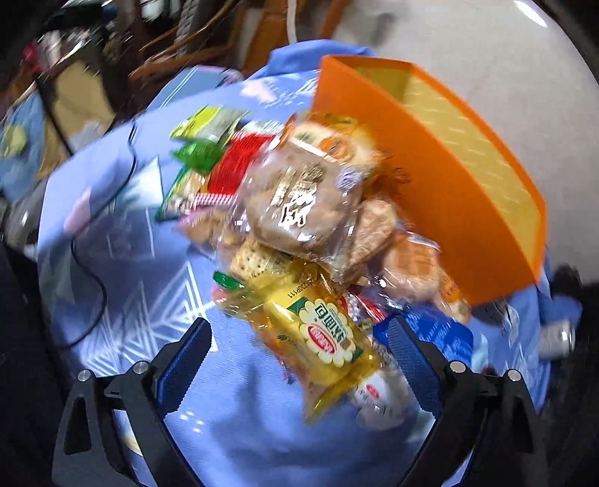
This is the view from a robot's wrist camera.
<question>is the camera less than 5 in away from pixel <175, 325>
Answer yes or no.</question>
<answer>No.</answer>
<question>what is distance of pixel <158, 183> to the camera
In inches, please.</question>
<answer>Pixel <158, 183> lies at roughly 9.1 in from the camera.</answer>
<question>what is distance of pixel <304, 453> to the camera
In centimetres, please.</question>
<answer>The distance from the camera to pixel <304, 453> is 15.0 cm.</answer>
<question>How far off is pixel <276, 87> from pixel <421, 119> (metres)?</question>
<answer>The segment joining pixel <421, 119> and pixel <276, 87> has a length of 0.275 m.</answer>
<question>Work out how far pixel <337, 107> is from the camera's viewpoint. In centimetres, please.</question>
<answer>In camera coordinates, pixel <337, 107> has a depth of 23.6 cm.</answer>
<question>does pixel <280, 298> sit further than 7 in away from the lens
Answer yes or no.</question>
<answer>No.</answer>
